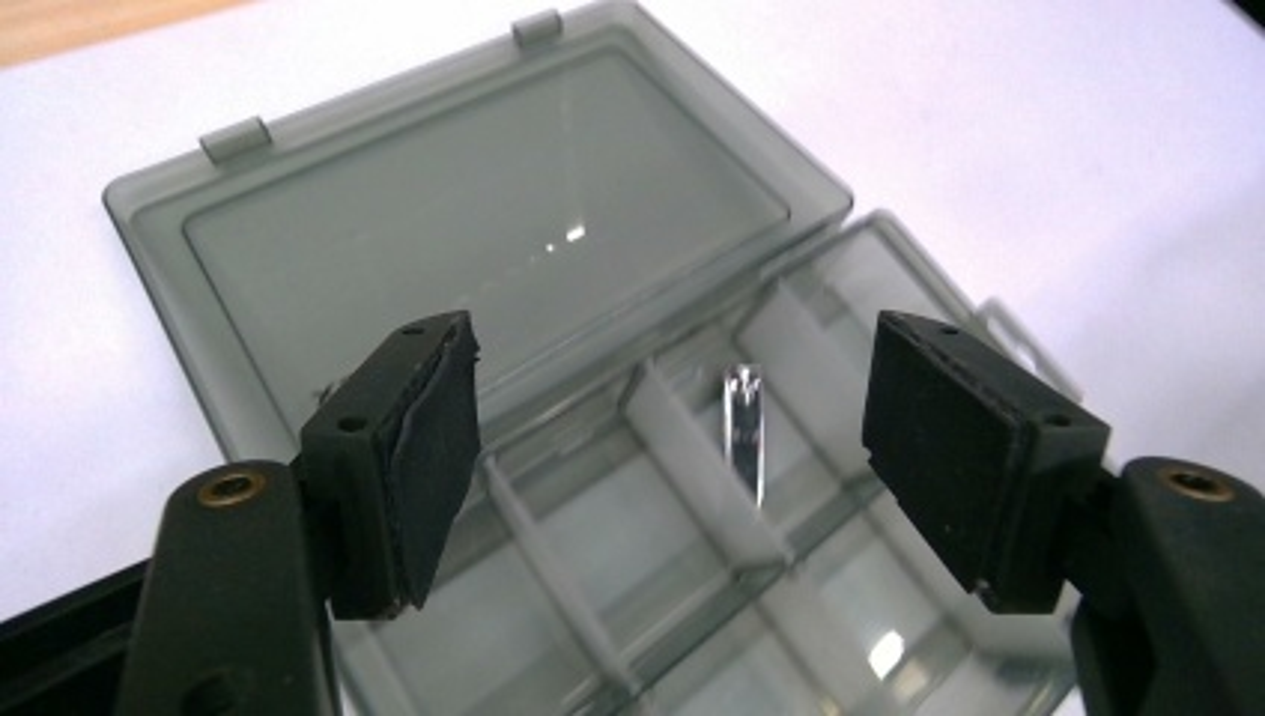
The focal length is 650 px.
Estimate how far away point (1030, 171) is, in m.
0.287
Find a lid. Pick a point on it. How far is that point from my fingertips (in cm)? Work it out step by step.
Where the fingertips would meet: at (687, 401), depth ≈ 11.4 cm
Lid: at (550, 183), depth ≈ 23.7 cm
Forward = object depth − fingertip depth = 23.7 − 11.4 = 12.3 cm
Right of the fingertips ≈ -4.0 cm
Down from the fingertips ≈ -7.1 cm
Straight-line distance = √(forward² + right² + down²) = √(12.3² + (-4.0)² + (-7.1)²) = 14.8 cm
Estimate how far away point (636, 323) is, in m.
0.219
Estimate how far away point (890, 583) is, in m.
0.204
